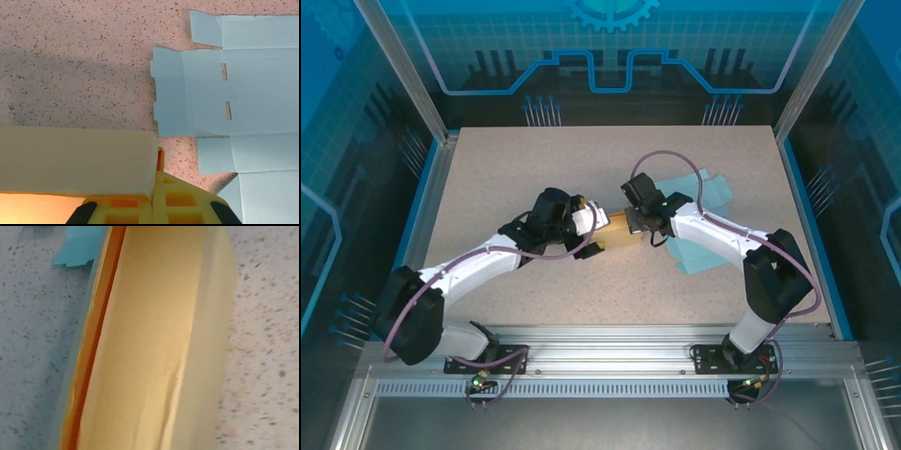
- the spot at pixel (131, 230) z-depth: 6 inches
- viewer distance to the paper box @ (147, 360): 6 inches
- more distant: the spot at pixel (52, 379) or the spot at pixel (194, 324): the spot at pixel (52, 379)
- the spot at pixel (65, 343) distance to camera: 11 inches
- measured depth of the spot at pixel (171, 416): 5 inches
